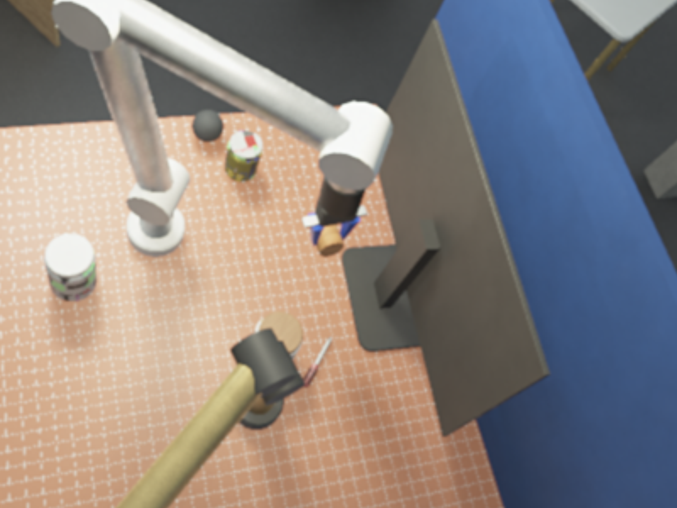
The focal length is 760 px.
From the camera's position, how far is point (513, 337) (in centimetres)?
106.2

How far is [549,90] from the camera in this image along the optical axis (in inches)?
46.64

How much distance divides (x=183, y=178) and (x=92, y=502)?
55.1 centimetres

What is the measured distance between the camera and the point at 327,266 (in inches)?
59.51

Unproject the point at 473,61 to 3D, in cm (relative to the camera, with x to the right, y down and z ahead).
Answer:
(24.8, -35.4, 138.9)

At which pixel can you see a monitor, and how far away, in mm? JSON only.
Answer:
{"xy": [444, 254], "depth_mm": 1253}

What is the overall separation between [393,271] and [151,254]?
1.492 ft

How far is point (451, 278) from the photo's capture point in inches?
48.63

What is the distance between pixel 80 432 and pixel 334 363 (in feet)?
1.520

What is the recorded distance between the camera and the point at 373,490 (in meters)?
1.347

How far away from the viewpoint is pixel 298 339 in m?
1.318

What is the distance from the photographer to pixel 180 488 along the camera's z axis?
1.010 m

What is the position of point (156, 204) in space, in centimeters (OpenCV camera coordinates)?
(-30.5, -8.4, 125.7)

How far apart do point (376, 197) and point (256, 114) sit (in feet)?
2.097

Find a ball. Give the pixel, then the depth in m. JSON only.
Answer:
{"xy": [207, 126], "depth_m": 1.512}

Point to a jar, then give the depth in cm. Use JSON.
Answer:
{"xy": [242, 156], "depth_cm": 146.1}

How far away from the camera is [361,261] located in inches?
59.99
